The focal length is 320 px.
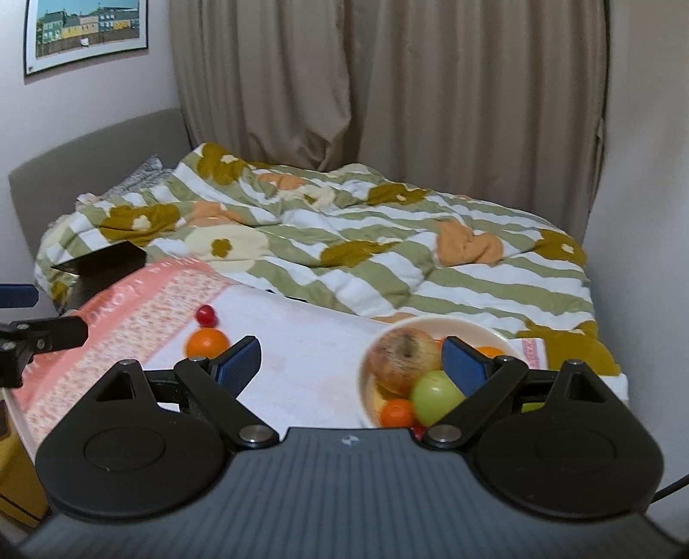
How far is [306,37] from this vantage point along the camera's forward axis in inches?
44.55

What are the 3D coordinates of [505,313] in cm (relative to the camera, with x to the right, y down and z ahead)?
(35.2, 11.1, 66.0)

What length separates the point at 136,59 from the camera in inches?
46.15

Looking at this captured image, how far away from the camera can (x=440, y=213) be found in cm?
108.5

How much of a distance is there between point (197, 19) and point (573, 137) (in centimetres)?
193.8

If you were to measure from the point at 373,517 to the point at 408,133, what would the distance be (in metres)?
1.49

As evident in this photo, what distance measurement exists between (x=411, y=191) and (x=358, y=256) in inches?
22.35

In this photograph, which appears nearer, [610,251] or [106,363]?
[106,363]

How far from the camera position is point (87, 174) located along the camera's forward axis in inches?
41.69

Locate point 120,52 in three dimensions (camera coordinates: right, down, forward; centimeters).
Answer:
(-118.2, -109.8, 106.7)

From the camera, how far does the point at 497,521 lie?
0.03m

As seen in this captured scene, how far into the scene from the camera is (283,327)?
417 millimetres

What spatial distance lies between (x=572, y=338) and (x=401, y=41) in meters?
1.27

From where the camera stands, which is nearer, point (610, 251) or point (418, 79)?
point (610, 251)

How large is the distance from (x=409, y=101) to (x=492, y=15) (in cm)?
55.7

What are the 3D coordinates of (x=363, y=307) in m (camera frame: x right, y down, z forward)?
(0.032, 0.093, 0.700)

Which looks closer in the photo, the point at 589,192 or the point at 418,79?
the point at 589,192

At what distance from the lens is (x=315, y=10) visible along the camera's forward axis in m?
1.05

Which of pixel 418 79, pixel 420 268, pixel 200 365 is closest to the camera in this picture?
pixel 200 365

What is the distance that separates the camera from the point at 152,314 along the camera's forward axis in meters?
0.42

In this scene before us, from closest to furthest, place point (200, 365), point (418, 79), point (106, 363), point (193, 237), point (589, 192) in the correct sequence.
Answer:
point (200, 365), point (106, 363), point (193, 237), point (589, 192), point (418, 79)

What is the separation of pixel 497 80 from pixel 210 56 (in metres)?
1.41

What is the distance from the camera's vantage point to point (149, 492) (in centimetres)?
3.4
